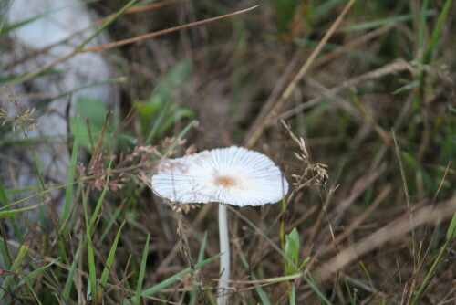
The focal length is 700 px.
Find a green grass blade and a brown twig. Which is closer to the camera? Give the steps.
Green grass blade: at (70, 176), depth: about 17.4 cm
Brown twig: at (161, 33), depth: about 20.0 cm
Comparison: 17.4 < 20.0
Closer: green grass blade
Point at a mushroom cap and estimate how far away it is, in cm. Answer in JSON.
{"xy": [221, 179], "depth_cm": 18.0}
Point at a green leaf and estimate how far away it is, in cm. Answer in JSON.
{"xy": [292, 250], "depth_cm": 16.7}
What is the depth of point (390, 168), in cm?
24.3
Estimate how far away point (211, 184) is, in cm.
17.7
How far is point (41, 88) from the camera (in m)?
0.24
